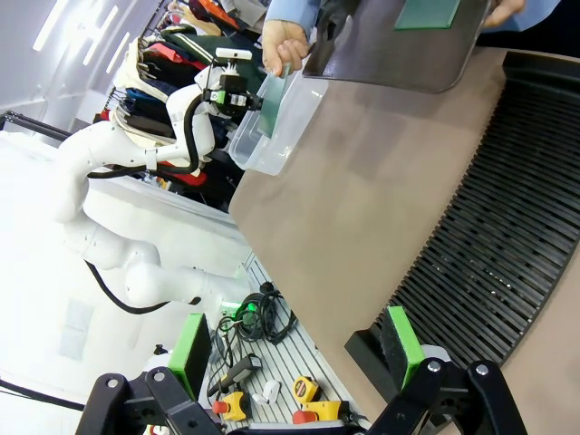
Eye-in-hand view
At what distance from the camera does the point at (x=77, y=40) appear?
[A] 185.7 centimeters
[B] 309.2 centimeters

[B]

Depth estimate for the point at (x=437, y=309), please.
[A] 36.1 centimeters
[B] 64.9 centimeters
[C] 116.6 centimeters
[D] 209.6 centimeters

[A]

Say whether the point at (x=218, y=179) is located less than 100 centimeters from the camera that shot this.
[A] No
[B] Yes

[A]

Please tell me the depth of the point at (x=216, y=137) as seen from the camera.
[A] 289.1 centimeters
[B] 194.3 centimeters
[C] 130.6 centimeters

[B]

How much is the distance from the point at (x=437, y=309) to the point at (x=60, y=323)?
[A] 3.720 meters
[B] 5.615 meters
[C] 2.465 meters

[C]

